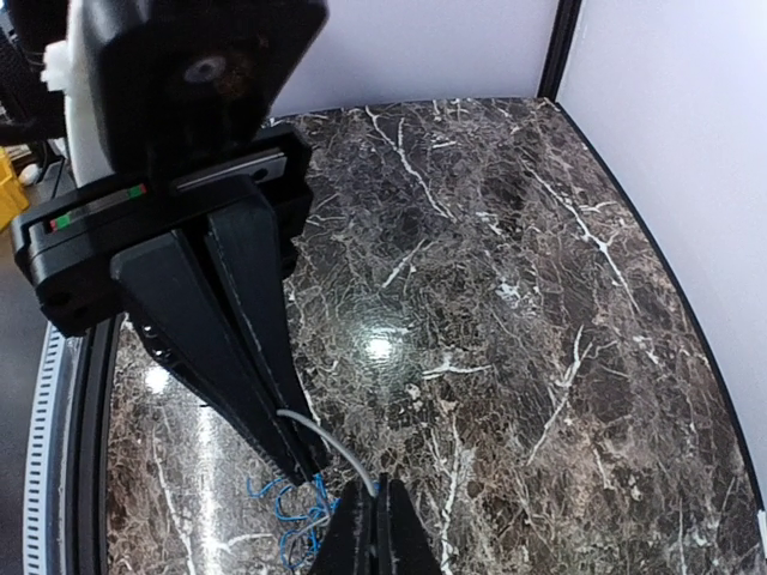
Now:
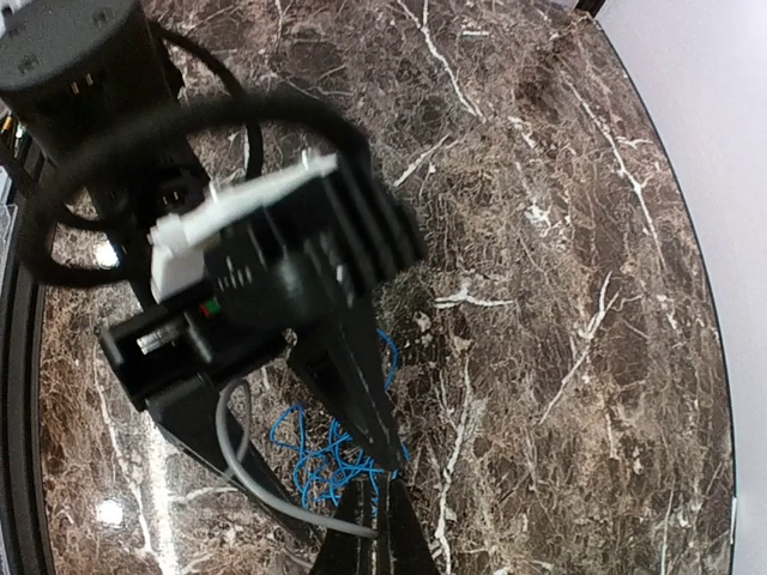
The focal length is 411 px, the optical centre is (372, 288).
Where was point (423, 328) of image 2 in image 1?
[414, 397]
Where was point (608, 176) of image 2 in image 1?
[572, 244]
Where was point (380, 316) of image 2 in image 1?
[378, 391]
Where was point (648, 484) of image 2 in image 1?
[652, 509]
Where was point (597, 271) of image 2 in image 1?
[568, 327]
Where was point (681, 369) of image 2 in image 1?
[669, 398]
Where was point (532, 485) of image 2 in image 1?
[528, 519]
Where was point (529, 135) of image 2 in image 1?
[495, 225]
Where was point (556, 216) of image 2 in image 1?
[525, 288]
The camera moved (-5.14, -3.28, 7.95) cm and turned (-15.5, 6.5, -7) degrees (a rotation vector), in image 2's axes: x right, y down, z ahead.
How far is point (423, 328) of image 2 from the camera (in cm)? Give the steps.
Same point in image 1: (414, 397)
Lens distortion: small
Corrected for the turn = (414, 397) rotated by (15.5, -6.5, 7) degrees = (360, 285)
Disparity in x = 360 - 423 = -63 px
Pixels from centre = 360 - 372 = -12 px
Depth = (focal length · move right - pixels from centre · move ahead) / disparity = (411 · (-5.14) - (-12) · 7.95) / (-63) = (-2112.54 - (-95.4)) / (-63) = -2017.14 / (-63) = 32.0 cm
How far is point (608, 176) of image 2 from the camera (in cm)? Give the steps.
Same point in image 1: (572, 244)
Lens distortion: too large to triangulate
Estimated depth ≈ 40.1 cm
